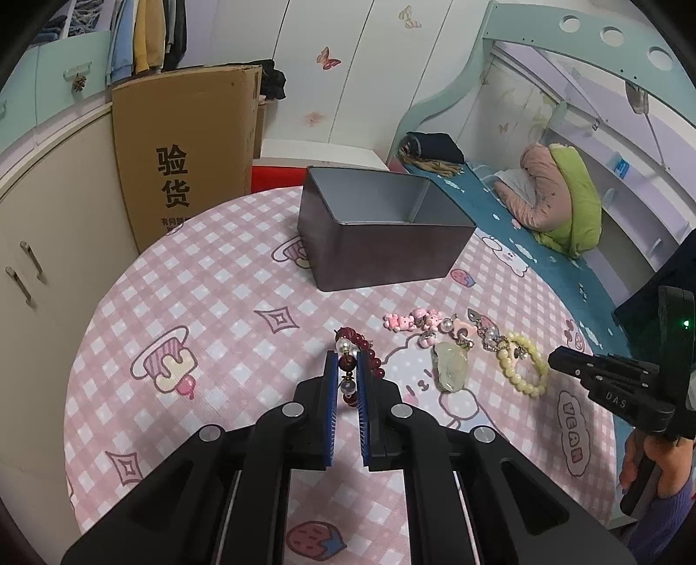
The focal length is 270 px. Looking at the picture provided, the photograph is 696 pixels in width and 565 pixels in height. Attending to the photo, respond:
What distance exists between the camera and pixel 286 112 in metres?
1.188

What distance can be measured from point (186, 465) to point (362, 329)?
0.166 m

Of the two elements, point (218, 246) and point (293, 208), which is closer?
point (218, 246)

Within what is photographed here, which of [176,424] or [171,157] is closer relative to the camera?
[176,424]

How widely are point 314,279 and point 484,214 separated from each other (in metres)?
1.209

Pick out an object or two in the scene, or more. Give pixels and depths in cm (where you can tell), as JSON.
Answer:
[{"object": "green stone pendant", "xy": [450, 367], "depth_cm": 19.0}, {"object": "dark tin box", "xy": [383, 230], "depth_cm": 19.0}, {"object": "red bead bracelet", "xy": [355, 354]}]

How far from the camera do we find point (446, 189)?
121.0cm

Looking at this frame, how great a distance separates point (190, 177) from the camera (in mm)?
679

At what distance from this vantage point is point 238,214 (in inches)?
10.42

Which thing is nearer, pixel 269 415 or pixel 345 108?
pixel 269 415

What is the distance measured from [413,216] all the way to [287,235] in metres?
0.155

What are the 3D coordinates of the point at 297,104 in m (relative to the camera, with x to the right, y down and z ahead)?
(-0.277, -0.993, 1.161)

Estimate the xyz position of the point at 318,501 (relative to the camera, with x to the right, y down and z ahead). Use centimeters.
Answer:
(-1.8, 11.9, 11.8)

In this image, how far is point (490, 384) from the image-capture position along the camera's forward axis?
0.197 meters

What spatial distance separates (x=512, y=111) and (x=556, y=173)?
631mm

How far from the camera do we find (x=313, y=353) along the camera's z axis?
0.602 feet

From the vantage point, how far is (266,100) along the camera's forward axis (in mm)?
948

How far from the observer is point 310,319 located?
20.2 centimetres
